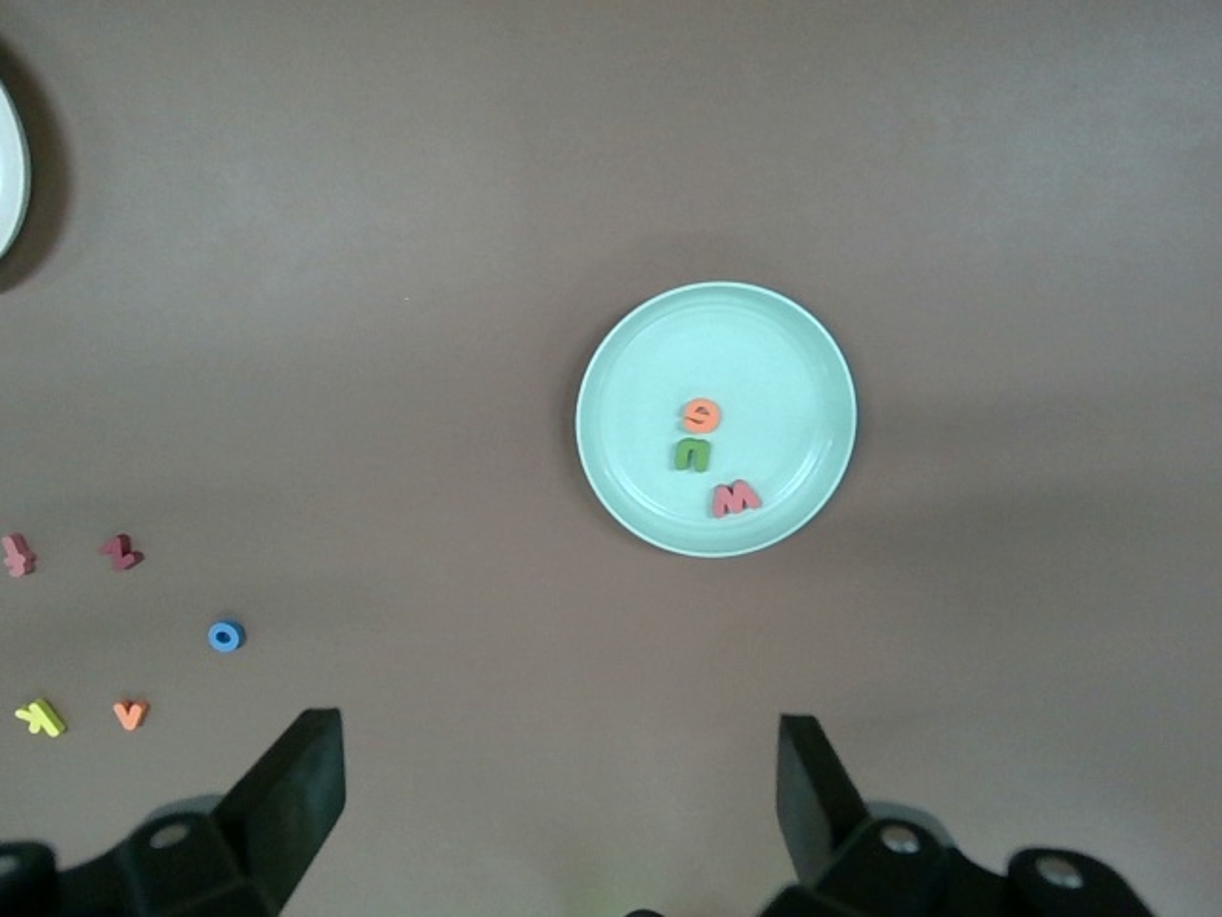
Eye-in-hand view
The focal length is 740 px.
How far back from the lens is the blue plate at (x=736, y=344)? Roughly 52.8 cm.
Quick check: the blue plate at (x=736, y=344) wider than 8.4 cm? Yes.
